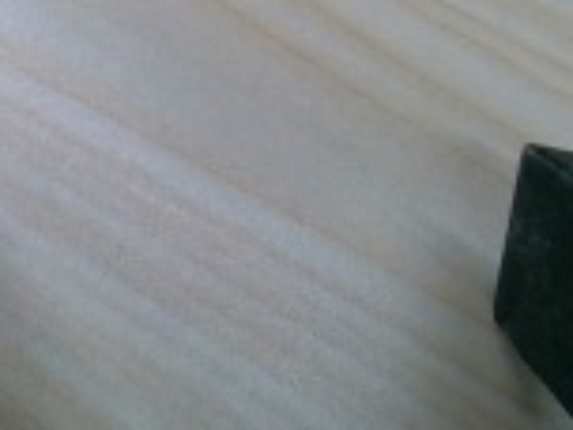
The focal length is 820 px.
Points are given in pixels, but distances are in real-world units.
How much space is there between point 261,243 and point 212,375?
0.062 feet

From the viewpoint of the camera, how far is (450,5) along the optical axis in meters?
0.134

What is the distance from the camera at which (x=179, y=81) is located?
0.391 ft

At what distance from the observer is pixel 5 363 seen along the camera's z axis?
3.91 inches

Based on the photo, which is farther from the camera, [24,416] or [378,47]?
[378,47]

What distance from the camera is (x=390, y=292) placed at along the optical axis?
114mm

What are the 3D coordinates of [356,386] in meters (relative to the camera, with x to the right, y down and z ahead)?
(0.008, 0.021, 0.108)

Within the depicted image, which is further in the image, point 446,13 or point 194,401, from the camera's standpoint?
point 446,13

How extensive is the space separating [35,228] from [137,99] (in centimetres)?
2.4

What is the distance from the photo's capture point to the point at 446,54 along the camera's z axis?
0.130 metres

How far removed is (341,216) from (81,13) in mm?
49

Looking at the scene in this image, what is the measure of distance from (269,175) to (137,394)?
0.114 ft

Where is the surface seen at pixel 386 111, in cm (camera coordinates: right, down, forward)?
(1.4, -1.5, 12.4)

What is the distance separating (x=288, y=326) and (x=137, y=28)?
0.049 m

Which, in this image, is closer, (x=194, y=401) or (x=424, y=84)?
(x=194, y=401)

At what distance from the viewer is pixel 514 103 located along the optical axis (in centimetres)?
12.8

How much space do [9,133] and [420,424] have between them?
0.213 feet

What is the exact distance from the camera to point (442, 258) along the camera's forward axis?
0.117m

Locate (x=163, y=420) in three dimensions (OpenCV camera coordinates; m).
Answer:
(-0.015, 0.025, 0.101)

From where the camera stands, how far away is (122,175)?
11.2 cm

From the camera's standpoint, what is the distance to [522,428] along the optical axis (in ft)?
0.362
